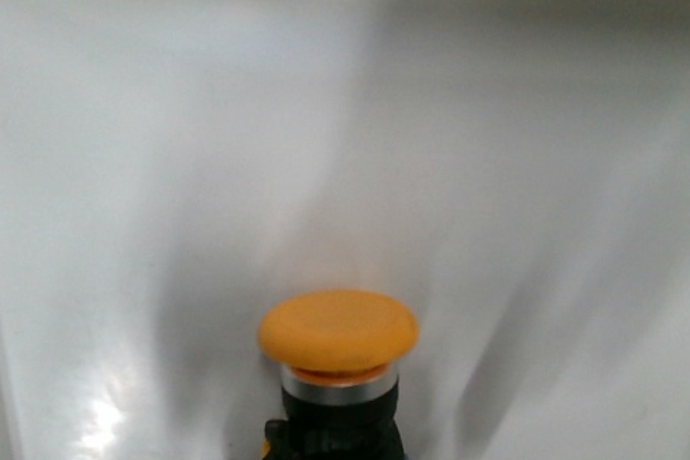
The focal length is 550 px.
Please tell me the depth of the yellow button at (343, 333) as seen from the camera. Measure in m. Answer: 0.134m
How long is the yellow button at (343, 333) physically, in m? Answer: 0.041m
